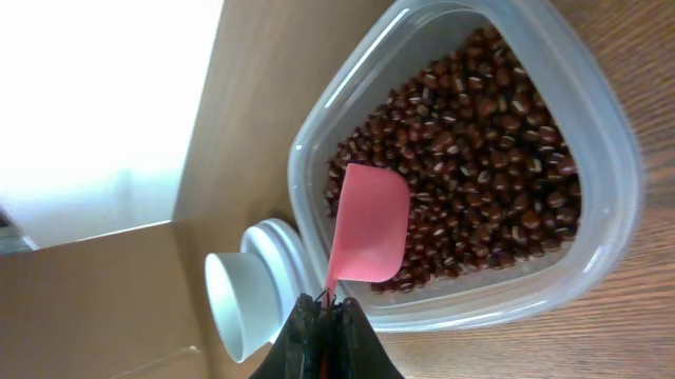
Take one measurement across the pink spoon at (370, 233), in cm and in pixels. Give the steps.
Actual size ≈ 2.4 cm
Opposite edges: (336, 228), (405, 239)
Apparent size = √((405 - 336)² + (239 - 228)²) = 70 px
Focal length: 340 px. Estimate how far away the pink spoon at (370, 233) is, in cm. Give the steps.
Distance from the camera = focal length · actual size / apparent size = 340 · 2.4 / 70 = 11.7 cm
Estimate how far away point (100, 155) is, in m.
0.685
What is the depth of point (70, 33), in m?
0.427
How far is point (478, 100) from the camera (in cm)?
13.9
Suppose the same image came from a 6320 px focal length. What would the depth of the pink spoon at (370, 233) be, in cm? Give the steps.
Distance from the camera = focal length · actual size / apparent size = 6320 · 2.4 / 70 = 216.7 cm
